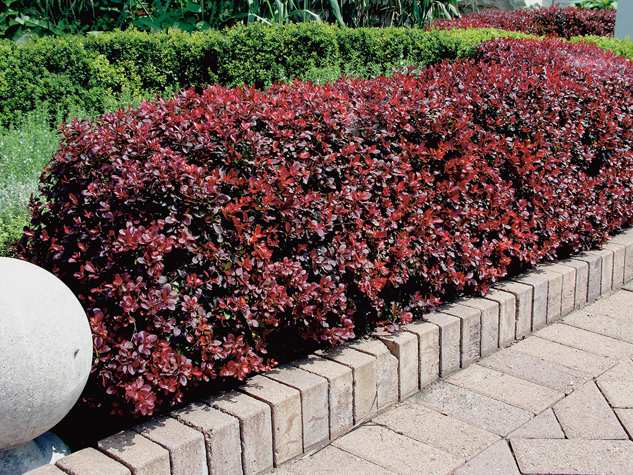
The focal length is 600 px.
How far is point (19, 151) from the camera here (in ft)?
15.0

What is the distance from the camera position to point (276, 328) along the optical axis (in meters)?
2.75

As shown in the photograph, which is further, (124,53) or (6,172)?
(124,53)

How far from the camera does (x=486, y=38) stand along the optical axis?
8133 millimetres

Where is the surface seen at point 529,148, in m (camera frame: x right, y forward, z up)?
(1.39, 3.89, 0.58)

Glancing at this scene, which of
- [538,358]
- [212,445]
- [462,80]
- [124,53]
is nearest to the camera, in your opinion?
[212,445]

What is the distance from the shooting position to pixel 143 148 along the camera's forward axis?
8.48 feet

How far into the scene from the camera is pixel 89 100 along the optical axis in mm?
5957

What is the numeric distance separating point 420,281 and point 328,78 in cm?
357

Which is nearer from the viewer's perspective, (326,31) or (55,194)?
(55,194)

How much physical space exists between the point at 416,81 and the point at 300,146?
174 cm

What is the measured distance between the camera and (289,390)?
2.45m

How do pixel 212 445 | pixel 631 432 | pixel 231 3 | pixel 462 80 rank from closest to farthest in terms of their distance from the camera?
1. pixel 212 445
2. pixel 631 432
3. pixel 462 80
4. pixel 231 3

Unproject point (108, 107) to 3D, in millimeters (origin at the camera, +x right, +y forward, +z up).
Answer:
(-2009, 5777, 1262)

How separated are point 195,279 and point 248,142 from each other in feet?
2.36

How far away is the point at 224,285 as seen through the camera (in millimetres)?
2449

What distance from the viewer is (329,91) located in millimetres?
3311

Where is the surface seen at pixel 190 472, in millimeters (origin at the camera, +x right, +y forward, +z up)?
(-448, 2127, -837)

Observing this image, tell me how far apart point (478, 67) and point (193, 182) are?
9.96 ft

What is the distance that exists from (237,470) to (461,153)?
216 centimetres

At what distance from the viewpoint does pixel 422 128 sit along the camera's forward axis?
338 centimetres

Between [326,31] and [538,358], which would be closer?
[538,358]

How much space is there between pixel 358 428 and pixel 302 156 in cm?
129
